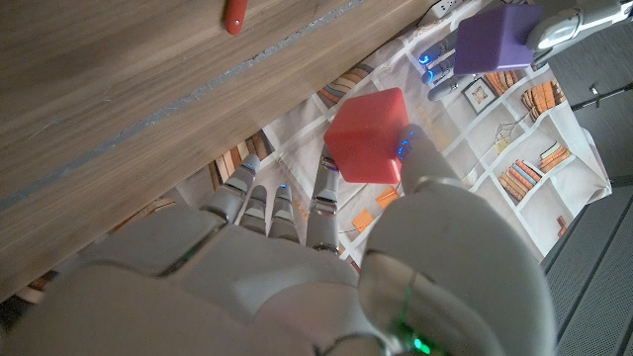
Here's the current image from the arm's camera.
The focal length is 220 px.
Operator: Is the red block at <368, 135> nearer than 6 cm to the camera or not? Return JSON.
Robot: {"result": false}
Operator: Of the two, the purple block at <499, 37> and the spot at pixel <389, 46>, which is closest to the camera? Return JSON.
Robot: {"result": "purple block at <499, 37>"}
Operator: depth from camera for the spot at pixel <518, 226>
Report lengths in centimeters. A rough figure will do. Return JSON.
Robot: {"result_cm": 70}
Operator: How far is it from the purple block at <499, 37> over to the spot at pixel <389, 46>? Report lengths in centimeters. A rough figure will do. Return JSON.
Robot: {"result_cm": 59}
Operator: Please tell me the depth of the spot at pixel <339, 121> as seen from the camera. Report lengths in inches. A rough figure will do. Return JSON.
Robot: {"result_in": 6}
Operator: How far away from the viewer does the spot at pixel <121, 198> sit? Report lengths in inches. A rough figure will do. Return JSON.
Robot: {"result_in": 16}
